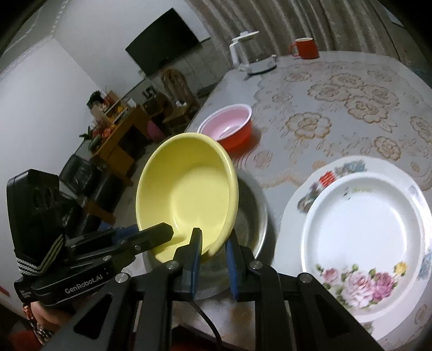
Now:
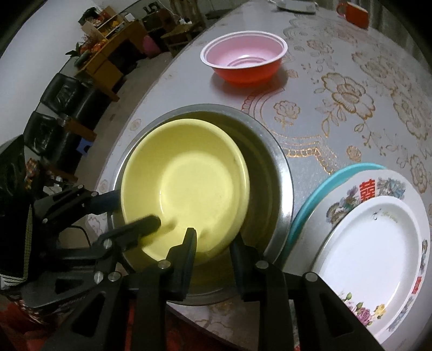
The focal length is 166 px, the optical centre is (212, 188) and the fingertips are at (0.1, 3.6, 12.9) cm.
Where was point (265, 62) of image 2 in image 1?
[238, 129]
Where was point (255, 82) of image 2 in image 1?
[237, 146]
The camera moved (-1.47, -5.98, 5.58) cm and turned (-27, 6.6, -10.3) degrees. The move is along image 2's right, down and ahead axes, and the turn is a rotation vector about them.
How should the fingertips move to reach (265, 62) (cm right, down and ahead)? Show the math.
Match in image 1: (238, 129)
Lens distortion: too large to triangulate
Depth by eye: about 13.3 cm
Right of the camera: about 5.7 cm
Down from the camera: about -13.6 cm
Offset = (right, down, depth) - fingertips = (5.7, -13.6, 13.3) - (0.1, 3.6, 12.9) = (5.6, -17.2, 0.4) cm
Between the fingers? no
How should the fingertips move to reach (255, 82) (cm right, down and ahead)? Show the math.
Match in image 1: (237, 146)
Lens distortion: too large to triangulate
Depth by eye: about 17.7 cm
Right of the camera: about 5.5 cm
Down from the camera: about -13.6 cm
Offset = (right, down, depth) - fingertips = (5.5, -13.6, 17.7) - (0.1, 3.6, 12.9) = (5.4, -17.2, 4.8) cm
Between the fingers? no
